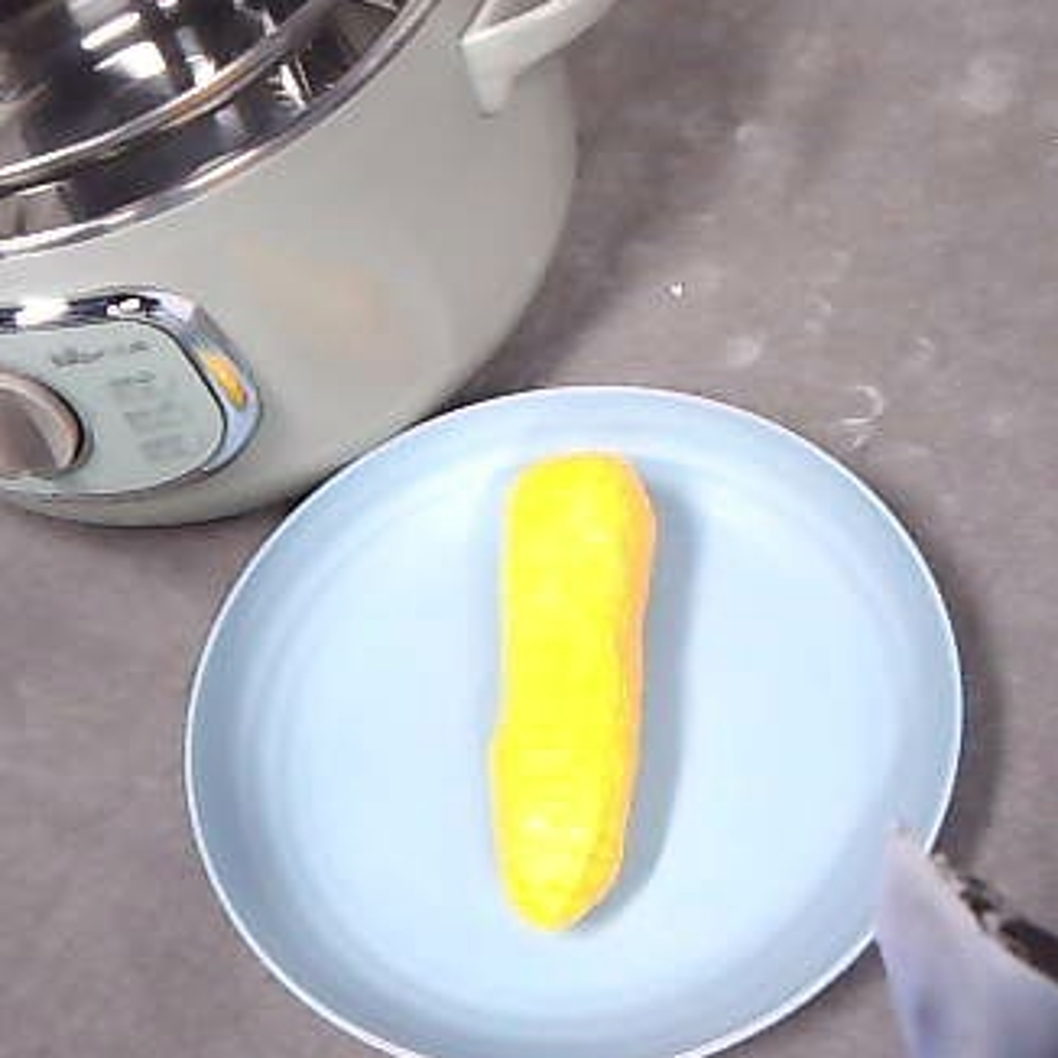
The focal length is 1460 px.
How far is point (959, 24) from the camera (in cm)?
50.2
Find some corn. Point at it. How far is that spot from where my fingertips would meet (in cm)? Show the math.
Where the fingertips would meet: at (387, 897), depth ~ 13.4 cm
Corn: at (576, 553), depth ~ 38.3 cm
Ahead = object depth - fingertip depth = 38.3 - 13.4 = 24.9 cm
Right of the fingertips ~ 4.9 cm
Down from the fingertips ~ -4.2 cm
Straight-line distance = sqrt(ahead**2 + right**2 + down**2) = sqrt(24.9**2 + 4.9**2 + (-4.2)**2) = 25.7 cm
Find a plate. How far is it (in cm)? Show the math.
Pixel: (799, 637)
Edges: (186, 735), (959, 735)
Size in pixels = 959 - 186 = 773 px
Physical size ~ 20.1 cm
Distance = focal length * physical size / size in pixels = 1460 * 20.1 / 773 = 38.0 cm
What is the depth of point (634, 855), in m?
0.37
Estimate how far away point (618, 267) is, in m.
0.48
